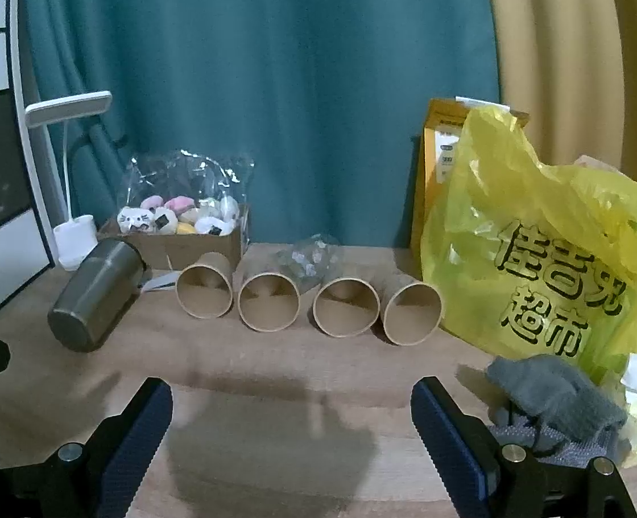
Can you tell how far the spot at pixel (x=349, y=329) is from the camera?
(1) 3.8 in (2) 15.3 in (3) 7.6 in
2
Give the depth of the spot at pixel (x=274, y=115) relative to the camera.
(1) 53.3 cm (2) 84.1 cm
1
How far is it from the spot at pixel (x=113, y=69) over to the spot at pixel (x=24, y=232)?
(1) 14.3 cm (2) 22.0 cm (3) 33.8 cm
3
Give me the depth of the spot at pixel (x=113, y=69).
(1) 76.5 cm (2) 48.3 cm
2
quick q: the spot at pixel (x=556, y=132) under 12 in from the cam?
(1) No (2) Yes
1
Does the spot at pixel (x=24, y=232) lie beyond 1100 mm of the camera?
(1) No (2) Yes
1
